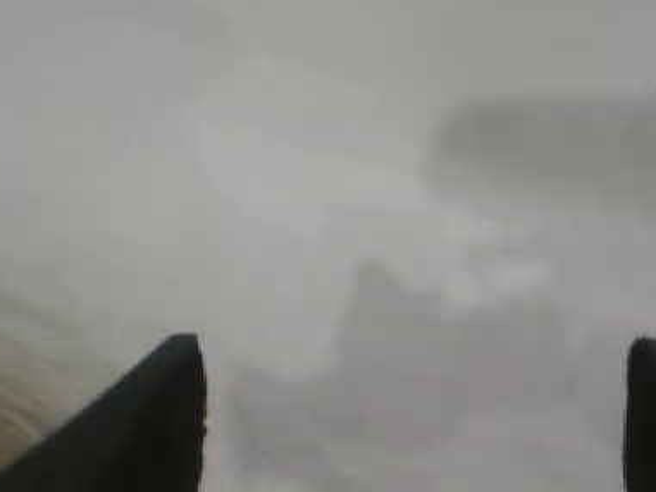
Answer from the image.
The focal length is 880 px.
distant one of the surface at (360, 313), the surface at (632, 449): surface at (360, 313)
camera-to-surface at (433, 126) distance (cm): 23.1
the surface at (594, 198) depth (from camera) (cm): 21.7
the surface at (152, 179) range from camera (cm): 25.7
